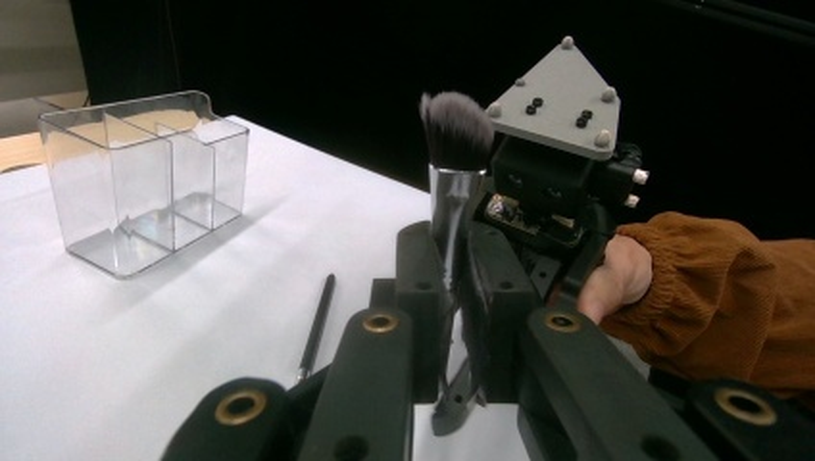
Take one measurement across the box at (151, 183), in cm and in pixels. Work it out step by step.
True span ≈ 11.8 cm
Opposite edges: (139, 101), (163, 258)
Span in the image = sqrt((163 - 139)^2 + (258 - 101)^2) = 159 px
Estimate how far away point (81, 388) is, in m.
0.22
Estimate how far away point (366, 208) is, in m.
0.47
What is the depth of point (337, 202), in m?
0.46
